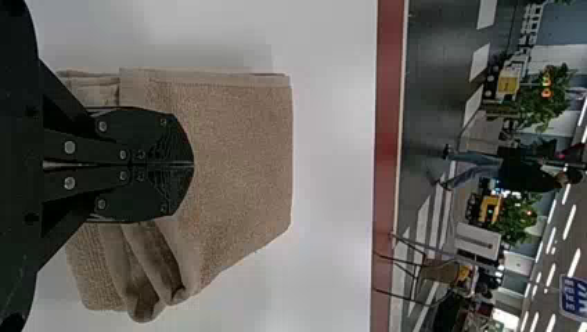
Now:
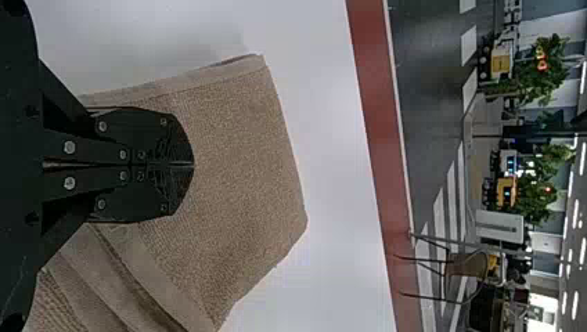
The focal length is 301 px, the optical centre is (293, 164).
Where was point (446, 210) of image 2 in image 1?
[429, 219]
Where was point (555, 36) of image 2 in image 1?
[564, 66]
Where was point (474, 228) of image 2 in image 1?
[453, 239]
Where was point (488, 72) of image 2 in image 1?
[493, 91]
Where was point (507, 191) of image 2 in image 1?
[490, 209]
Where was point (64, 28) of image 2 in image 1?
[198, 48]
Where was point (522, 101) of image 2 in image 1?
[521, 125]
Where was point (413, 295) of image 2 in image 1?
[385, 292]
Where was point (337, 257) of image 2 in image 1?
[335, 237]
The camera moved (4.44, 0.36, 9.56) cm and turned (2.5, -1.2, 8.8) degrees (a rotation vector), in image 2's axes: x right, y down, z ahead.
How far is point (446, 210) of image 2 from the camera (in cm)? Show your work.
Match in image 1: (429, 219)
Lens distortion: small
Corrected for the turn = (429, 219) rotated by (-2.5, 1.2, -8.8) degrees = (446, 211)
Shift in y = 211 - 210 = 1 px, too small to triangulate
Depth by eye ≈ 489.4 cm
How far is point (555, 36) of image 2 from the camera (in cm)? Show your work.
Match in image 1: (564, 66)
Lens distortion: small
Corrected for the turn = (564, 66) rotated by (-2.5, 1.2, -8.8) degrees = (554, 38)
Shift in y = 38 - 36 = 2 px, too small to triangulate
Depth by eye ≈ 788.6 cm
